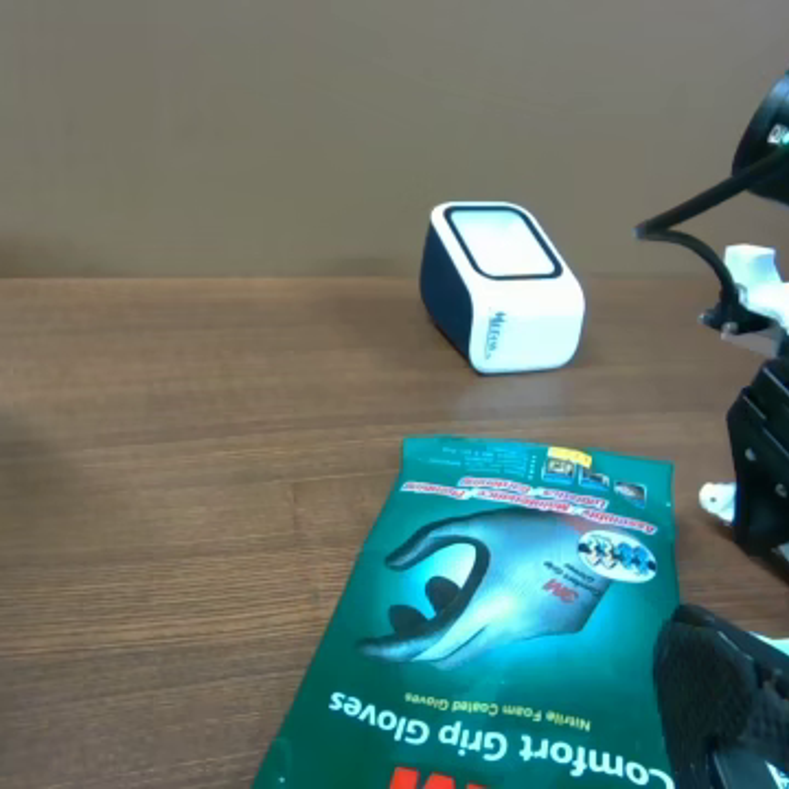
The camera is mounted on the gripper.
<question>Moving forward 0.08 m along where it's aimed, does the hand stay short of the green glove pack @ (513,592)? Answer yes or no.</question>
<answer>yes</answer>
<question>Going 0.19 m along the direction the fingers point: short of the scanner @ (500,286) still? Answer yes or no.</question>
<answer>yes</answer>
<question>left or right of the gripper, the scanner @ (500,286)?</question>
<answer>right</answer>
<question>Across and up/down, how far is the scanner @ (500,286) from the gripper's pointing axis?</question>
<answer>0.137 m right, 0.072 m down</answer>
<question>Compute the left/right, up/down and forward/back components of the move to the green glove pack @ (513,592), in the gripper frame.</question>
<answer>0.089 m right, 0.127 m down, 0.154 m forward</answer>
